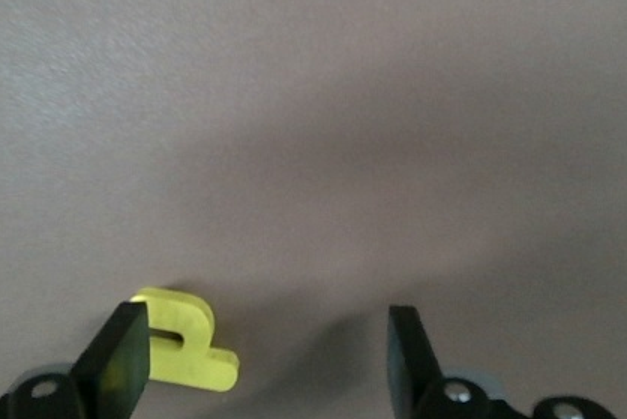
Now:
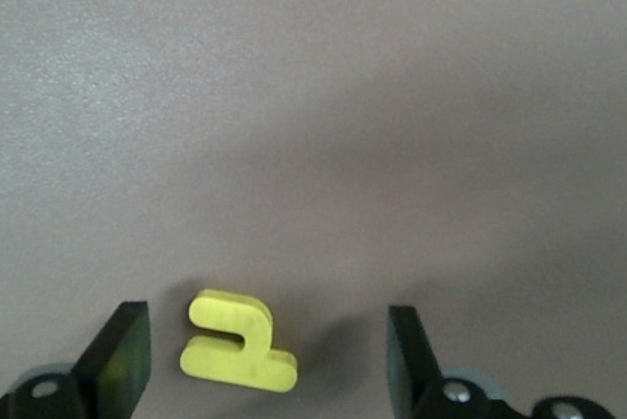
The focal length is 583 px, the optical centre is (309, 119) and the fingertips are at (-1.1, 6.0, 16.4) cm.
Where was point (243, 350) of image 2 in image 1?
[182, 349]
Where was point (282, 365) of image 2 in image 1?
[223, 364]
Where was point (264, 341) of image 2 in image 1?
[203, 340]
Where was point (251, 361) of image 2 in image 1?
[190, 360]
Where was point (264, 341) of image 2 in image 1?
[203, 340]
